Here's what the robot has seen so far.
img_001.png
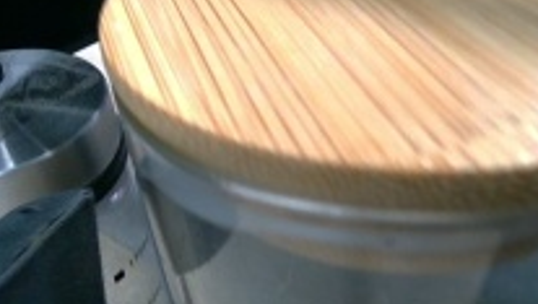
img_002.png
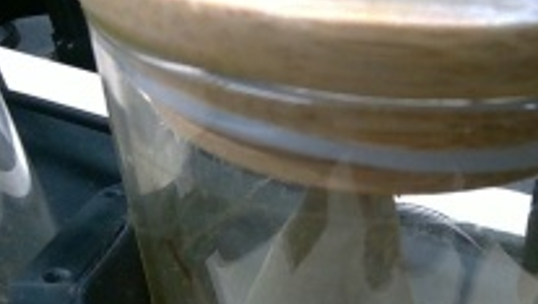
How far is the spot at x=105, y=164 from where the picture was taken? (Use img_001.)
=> 13.9 cm
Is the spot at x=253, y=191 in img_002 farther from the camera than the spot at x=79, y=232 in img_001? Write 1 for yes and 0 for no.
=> 0
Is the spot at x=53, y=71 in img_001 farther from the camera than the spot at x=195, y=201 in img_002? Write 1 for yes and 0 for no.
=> 1
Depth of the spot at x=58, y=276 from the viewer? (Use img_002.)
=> 6.7 cm
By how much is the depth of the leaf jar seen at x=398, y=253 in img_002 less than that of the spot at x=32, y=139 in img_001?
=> 8.1 cm
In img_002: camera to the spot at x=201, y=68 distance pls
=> 4.1 cm
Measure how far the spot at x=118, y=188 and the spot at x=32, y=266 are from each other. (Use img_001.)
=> 7.2 cm
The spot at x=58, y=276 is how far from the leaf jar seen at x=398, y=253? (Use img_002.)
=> 4.1 cm
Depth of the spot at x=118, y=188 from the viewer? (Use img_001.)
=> 14.4 cm
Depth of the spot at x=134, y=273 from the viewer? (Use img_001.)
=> 15.8 cm
